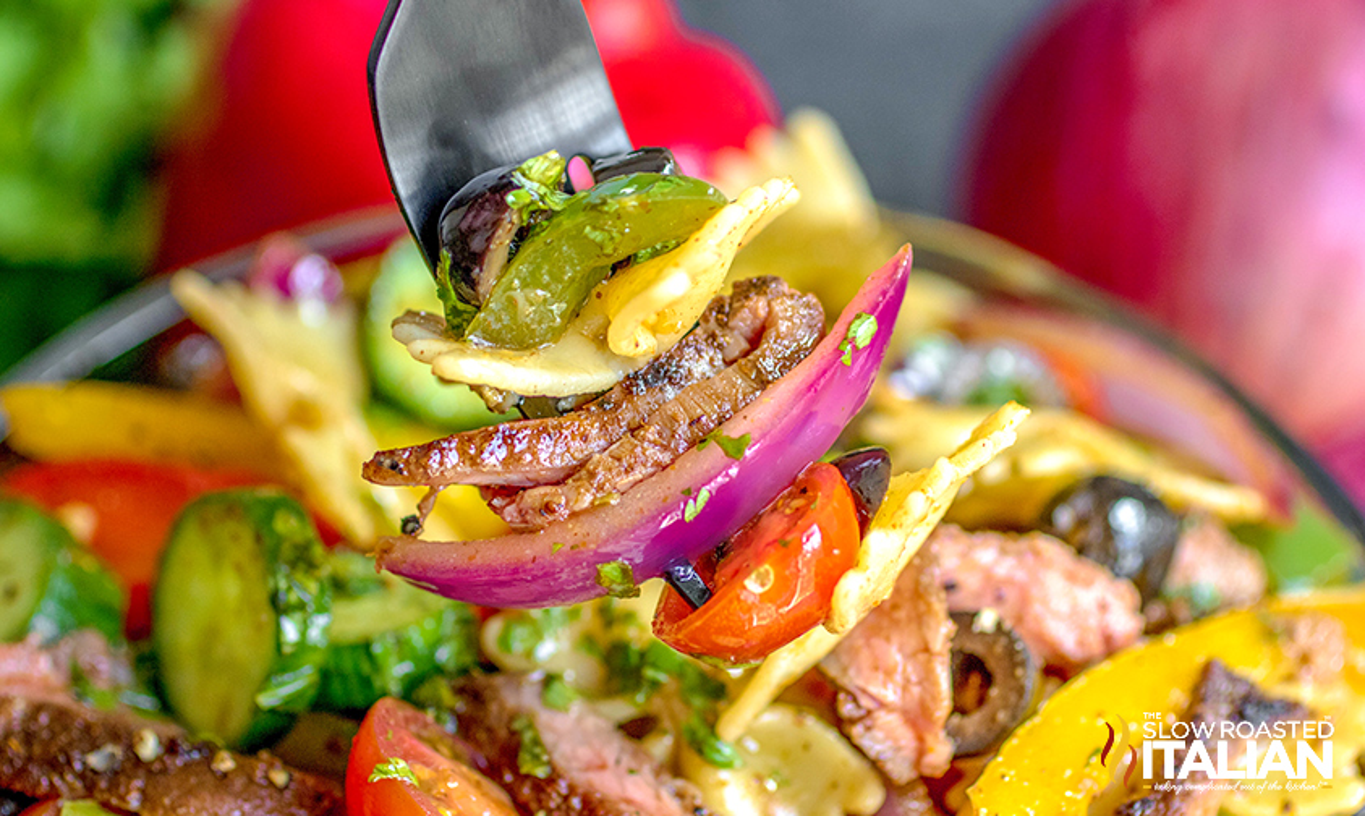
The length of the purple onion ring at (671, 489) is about 0.052m.
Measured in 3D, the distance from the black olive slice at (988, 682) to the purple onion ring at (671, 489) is 0.052m.
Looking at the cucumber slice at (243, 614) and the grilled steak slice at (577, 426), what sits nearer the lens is the grilled steak slice.
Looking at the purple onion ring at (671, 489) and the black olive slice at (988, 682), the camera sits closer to the purple onion ring.
